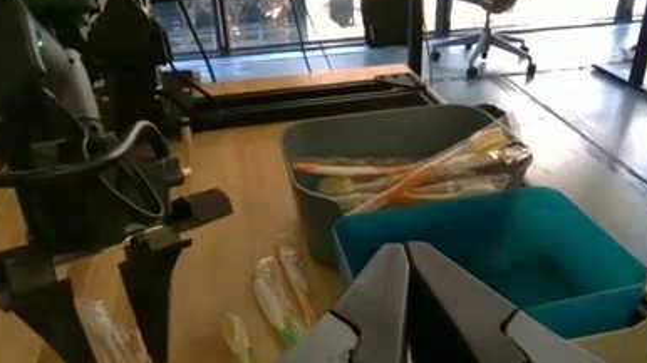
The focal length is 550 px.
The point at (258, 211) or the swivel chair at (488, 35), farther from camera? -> swivel chair at (488, 35)
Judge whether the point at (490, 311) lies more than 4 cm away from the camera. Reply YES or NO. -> YES
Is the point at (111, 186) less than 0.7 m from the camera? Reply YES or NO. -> YES
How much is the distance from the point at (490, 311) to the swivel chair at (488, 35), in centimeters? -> 352.3
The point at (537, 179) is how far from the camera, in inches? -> 85.1
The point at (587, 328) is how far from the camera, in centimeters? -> 31.6
